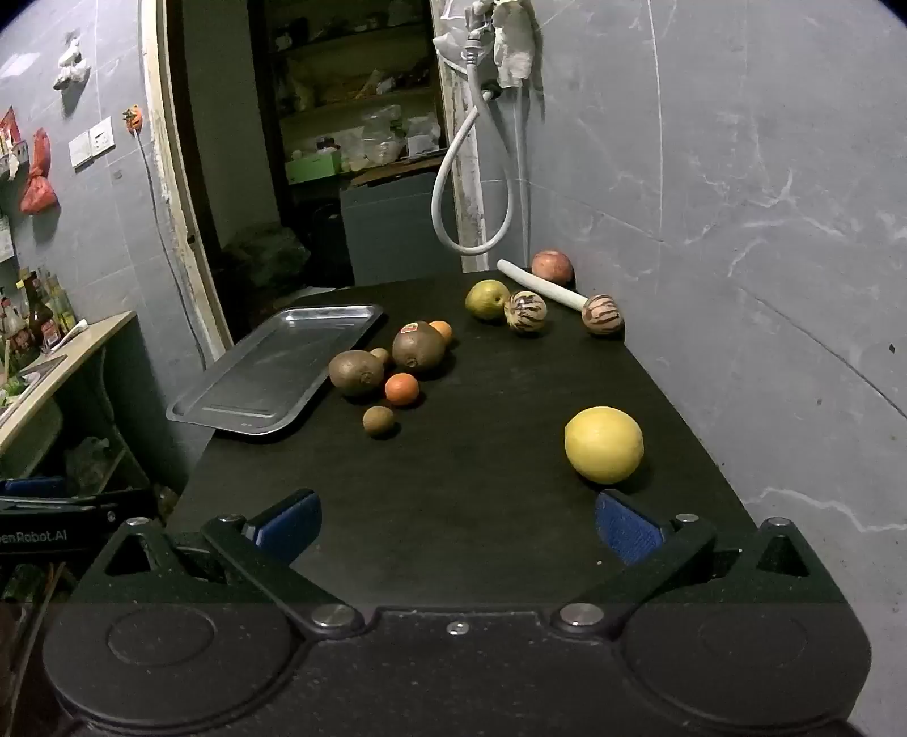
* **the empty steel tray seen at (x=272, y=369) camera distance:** 52 cm
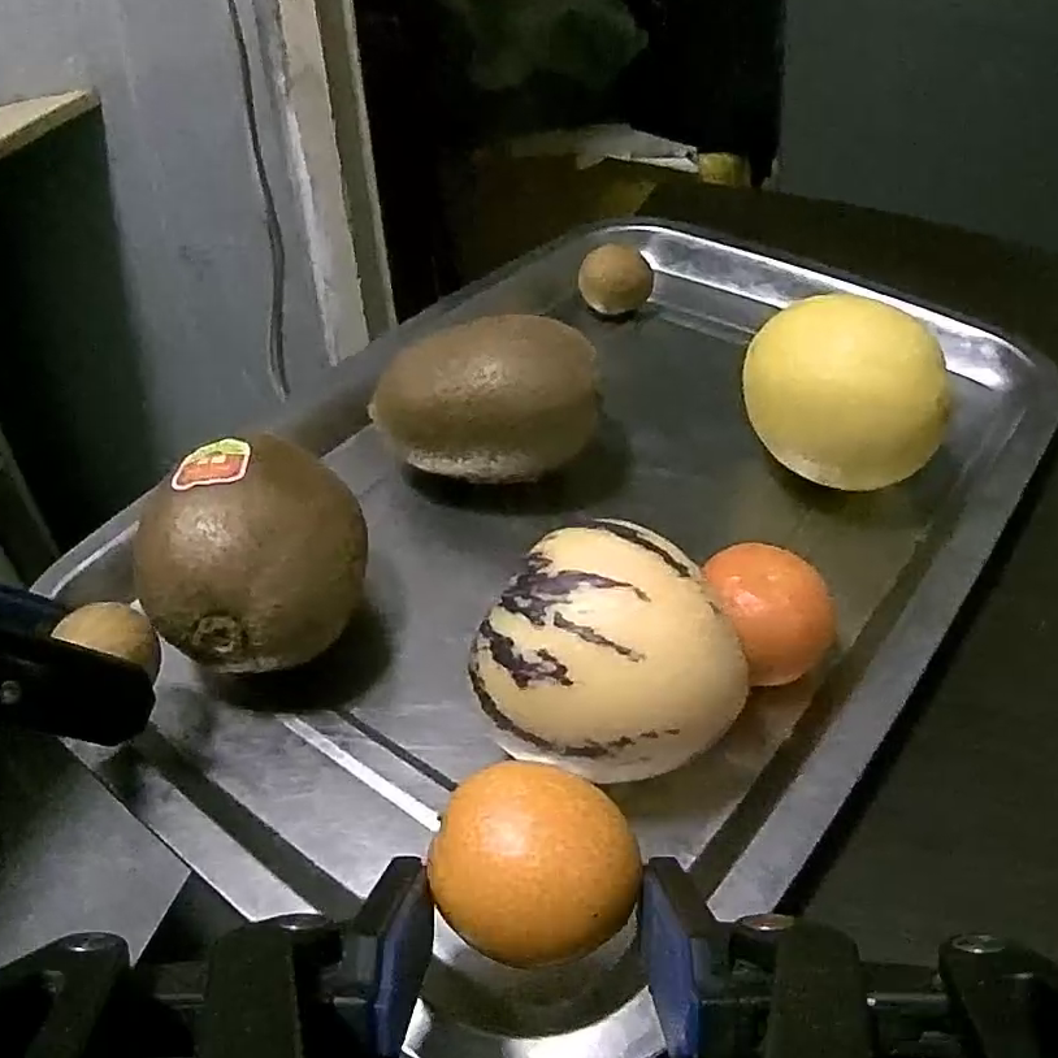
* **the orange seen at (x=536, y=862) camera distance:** 14 cm
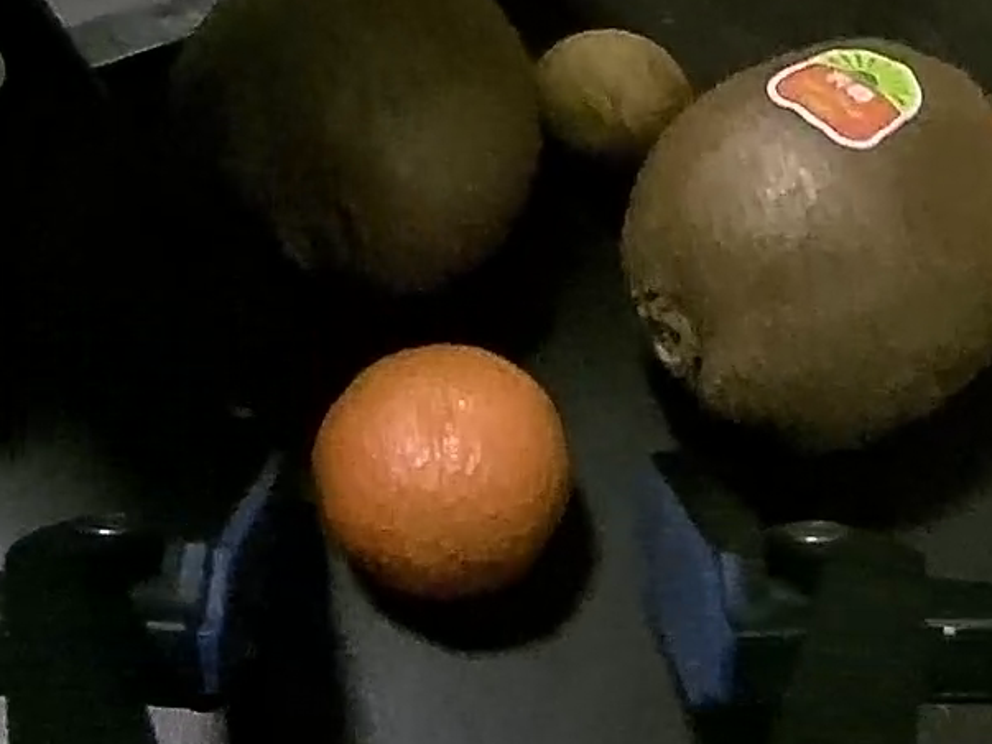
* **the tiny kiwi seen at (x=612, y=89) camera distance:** 20 cm
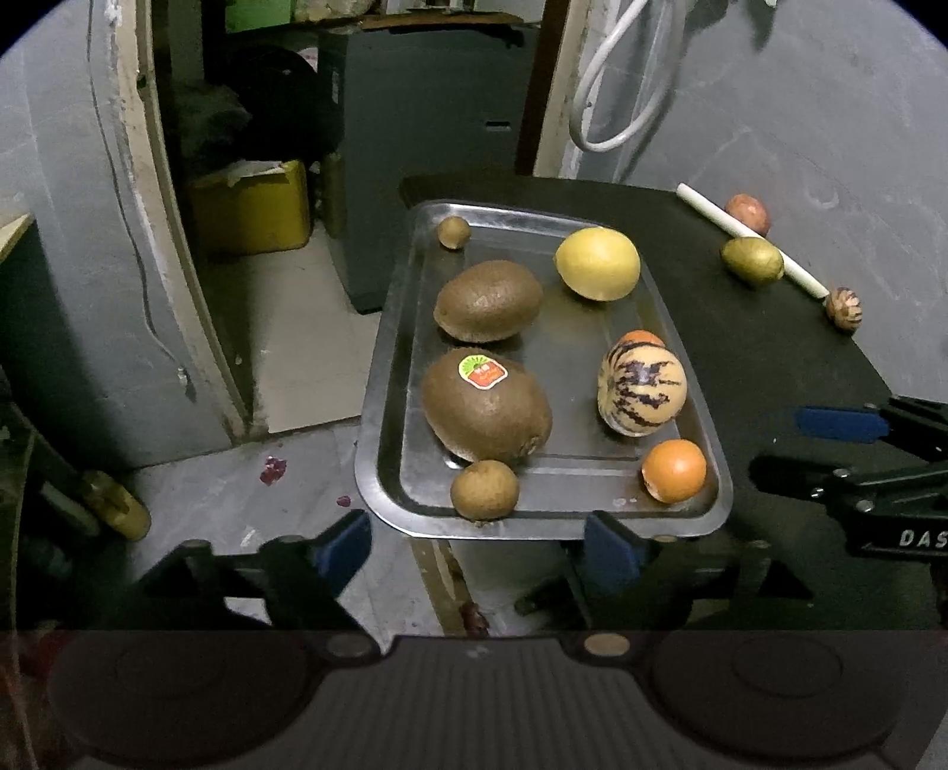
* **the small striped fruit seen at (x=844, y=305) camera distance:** 37 cm
